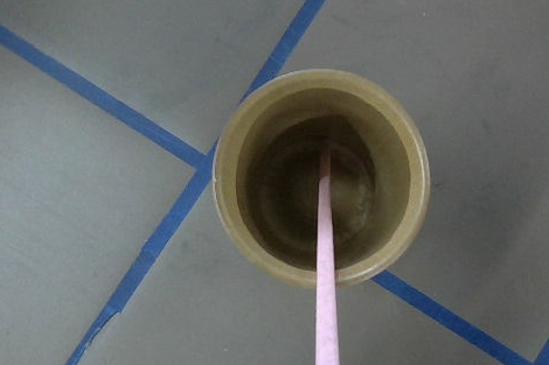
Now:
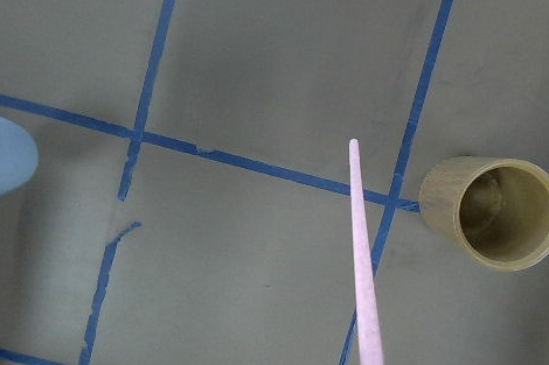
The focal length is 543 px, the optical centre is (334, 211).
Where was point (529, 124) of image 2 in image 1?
[447, 118]
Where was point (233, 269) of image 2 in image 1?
out of view
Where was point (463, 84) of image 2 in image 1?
[366, 30]
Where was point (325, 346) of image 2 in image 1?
[29, 363]
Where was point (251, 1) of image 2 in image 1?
out of view
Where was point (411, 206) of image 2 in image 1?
hidden
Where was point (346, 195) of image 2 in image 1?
[144, 135]
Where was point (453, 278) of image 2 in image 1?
[268, 316]
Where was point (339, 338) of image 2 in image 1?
[56, 357]
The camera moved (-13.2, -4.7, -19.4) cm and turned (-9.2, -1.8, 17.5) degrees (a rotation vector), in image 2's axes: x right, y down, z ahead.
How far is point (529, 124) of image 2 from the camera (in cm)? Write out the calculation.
In image 1: (447, 118)
Lens distortion: small
Corrected for the turn = (447, 118) rotated by (9.2, 1.8, -17.5) degrees = (422, -9)
Shift in y = -9 − 124 = -133 px
Pixels from centre = -9 − 211 = -220 px
Depth = (focal length × move down − pixels from centre × move ahead) ÷ shift = (543 × (-4.7) − (-220) × (-19.4)) ÷ (-133) = (-2552.1 − 4268) ÷ (-133) = -6820.1 ÷ (-133) = 51.3 cm
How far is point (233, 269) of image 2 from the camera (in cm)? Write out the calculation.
In image 1: out of view, so can't triangulate
Depth by eye ≈ 51.8 cm
